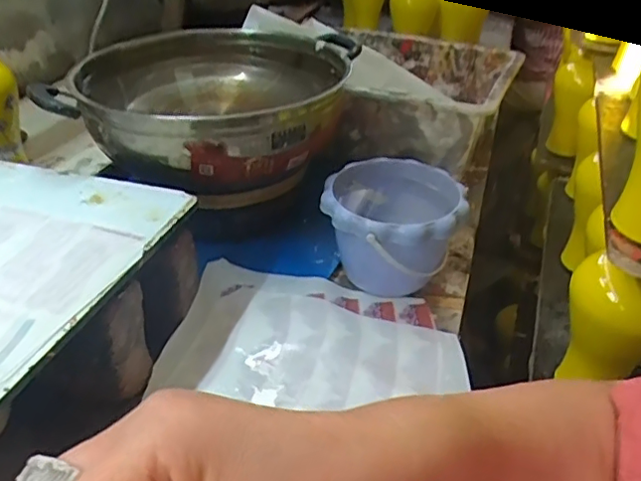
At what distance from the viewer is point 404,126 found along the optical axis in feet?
3.076

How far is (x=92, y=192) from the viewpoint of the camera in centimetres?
59.3

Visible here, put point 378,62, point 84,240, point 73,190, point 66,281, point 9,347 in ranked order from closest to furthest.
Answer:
point 9,347, point 66,281, point 84,240, point 73,190, point 378,62

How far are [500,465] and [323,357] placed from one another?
13.90 inches

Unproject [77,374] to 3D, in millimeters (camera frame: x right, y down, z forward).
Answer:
(-219, 120, 515)

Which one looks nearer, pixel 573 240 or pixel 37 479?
pixel 37 479

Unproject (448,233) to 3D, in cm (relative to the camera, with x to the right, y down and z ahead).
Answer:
(13.9, -0.8, 62.4)

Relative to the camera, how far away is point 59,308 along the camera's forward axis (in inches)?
17.66

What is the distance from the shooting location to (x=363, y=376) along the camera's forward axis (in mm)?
565

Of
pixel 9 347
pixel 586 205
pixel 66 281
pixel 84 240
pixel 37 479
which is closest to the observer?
pixel 37 479

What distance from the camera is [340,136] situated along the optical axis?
3.283 ft

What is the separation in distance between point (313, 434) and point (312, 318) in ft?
1.426

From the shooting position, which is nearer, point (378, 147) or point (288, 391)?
point (288, 391)

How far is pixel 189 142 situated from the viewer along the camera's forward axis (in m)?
0.604

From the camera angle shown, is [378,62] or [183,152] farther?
[378,62]

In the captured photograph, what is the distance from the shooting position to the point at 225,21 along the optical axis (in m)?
1.239

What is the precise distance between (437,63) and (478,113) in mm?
458

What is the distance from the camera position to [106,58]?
720mm

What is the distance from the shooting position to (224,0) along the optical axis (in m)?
1.191

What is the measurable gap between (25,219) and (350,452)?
1.545 feet

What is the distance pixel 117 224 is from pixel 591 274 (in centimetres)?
47.3

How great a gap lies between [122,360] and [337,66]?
0.481m

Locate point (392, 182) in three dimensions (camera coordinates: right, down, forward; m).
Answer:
(0.094, -0.076, 0.751)
